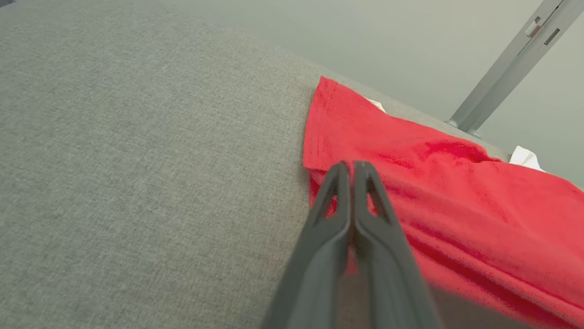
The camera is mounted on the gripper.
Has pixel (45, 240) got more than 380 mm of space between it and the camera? No.
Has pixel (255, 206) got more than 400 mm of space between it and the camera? No.
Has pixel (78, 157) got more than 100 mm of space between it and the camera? Yes.
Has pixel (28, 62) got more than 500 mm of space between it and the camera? No.
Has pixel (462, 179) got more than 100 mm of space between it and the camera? Yes.
